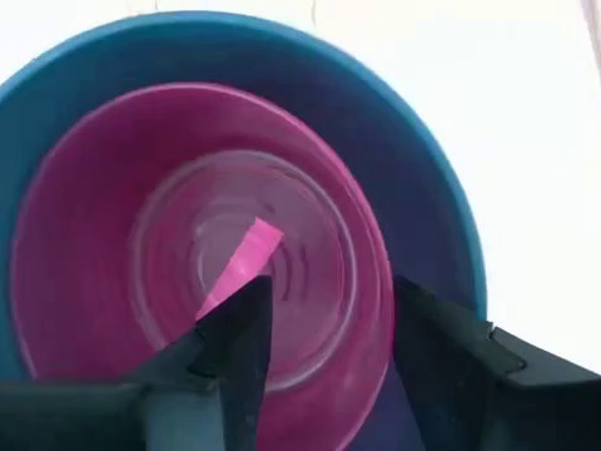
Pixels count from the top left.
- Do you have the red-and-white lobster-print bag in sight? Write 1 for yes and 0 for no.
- 0
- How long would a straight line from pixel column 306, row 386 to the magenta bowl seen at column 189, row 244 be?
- Roughly 7.0 cm
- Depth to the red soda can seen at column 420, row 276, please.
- I can't see the red soda can here.
